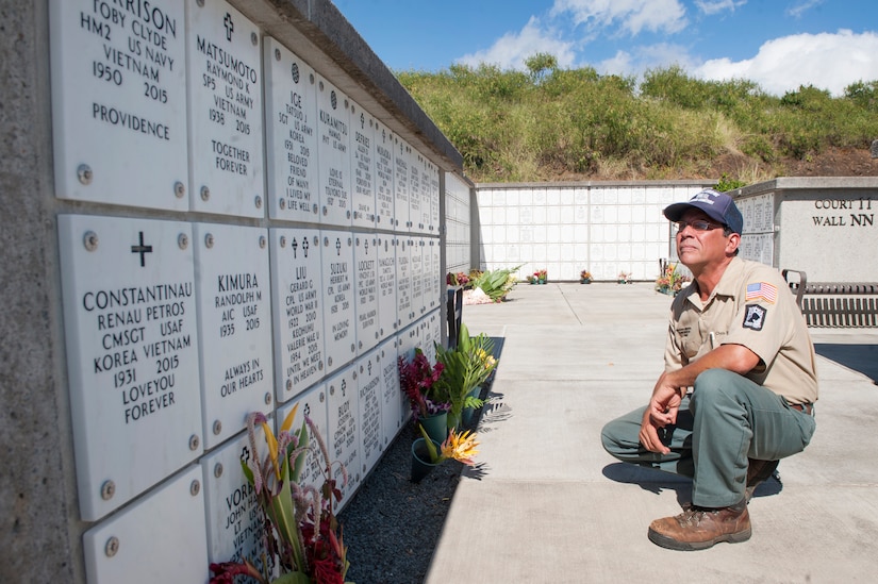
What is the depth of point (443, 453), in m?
3.330
